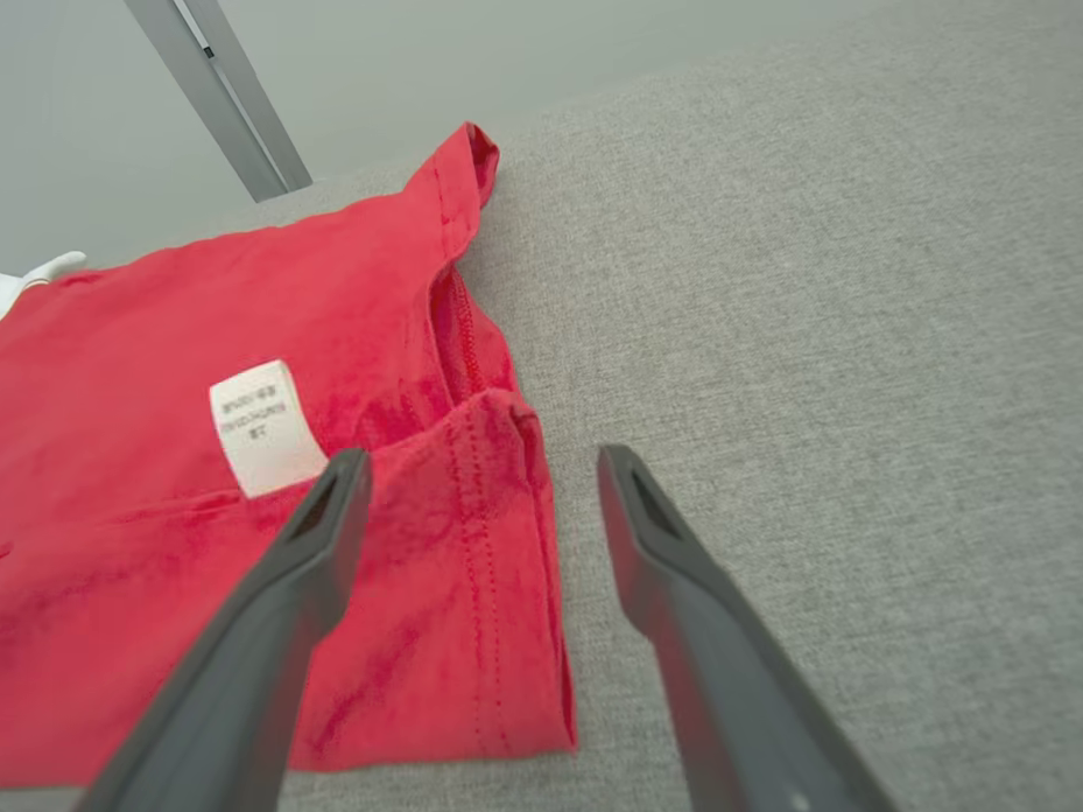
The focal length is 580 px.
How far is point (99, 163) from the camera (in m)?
0.627
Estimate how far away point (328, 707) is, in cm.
13.0
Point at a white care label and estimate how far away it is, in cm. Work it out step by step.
Position in the image: (272, 450)
Endpoints: (240, 374), (288, 485)
Span in pixels = sqrt((288 - 240)^2 + (485 - 374)^2) = 121 px
True span: about 3.2 cm
Depth = focal length * true span / span in pixels = 580 * 3.2 / 121 = 15.3 cm
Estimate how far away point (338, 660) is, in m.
0.133
